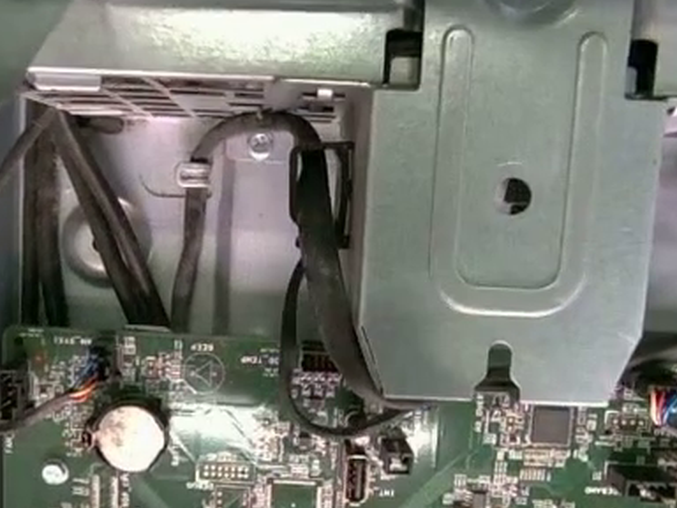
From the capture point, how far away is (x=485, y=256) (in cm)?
12.0

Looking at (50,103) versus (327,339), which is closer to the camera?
(327,339)

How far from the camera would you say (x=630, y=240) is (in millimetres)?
123

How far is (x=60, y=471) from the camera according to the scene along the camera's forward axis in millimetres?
199

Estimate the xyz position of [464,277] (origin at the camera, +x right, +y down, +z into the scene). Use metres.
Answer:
(0.021, 0.004, 0.120)

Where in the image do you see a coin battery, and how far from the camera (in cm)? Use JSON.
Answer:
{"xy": [127, 436], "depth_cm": 19.5}

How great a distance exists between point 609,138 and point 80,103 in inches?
4.67

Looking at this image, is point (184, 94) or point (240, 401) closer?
point (184, 94)

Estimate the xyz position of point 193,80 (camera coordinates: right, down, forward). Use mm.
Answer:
(-26, -31, 124)

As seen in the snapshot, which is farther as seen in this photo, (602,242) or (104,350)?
(104,350)

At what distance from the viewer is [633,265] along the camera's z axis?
0.404 feet

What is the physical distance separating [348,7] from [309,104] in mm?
31

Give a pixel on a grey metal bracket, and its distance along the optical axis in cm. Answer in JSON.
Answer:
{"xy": [510, 184], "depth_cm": 12.0}

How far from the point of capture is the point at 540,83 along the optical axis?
0.12 m

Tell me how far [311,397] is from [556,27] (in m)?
0.12

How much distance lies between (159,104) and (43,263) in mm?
72

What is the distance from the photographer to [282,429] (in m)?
0.20

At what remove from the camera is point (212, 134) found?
0.20 m

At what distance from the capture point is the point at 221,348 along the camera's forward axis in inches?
7.92
